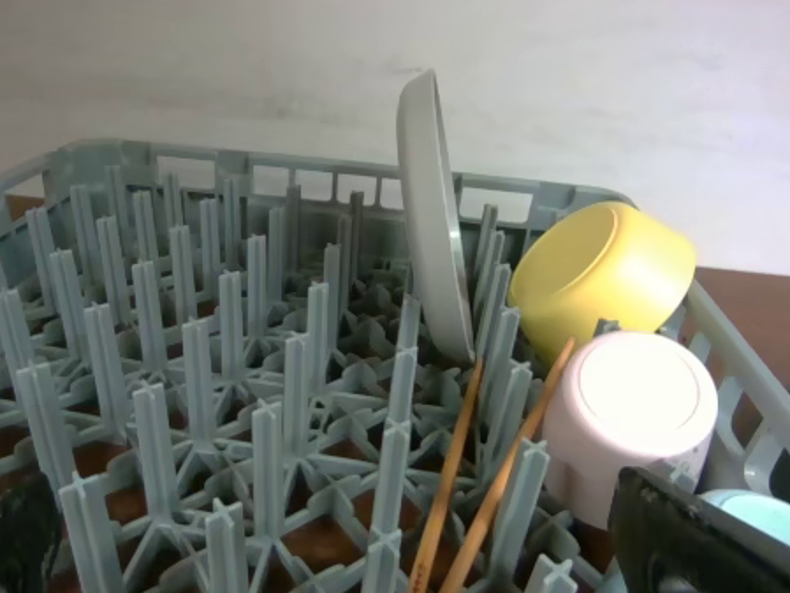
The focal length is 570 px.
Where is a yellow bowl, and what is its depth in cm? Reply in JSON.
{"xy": [606, 270], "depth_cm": 32.7}
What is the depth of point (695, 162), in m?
0.55
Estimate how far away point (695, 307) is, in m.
0.32
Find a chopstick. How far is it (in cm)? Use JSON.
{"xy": [475, 534], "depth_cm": 24.2}
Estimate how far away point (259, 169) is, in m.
0.55
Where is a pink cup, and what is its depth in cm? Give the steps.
Pixel: (632, 407)
Endpoints: (591, 523), (665, 338)
Apparent size = √((665 - 591)² + (523 - 338)²) = 199 px
Physical size ≈ 8.6 cm
Depth = focal length × physical size / apparent size = 570 × 8.6 / 199 = 24.6 cm
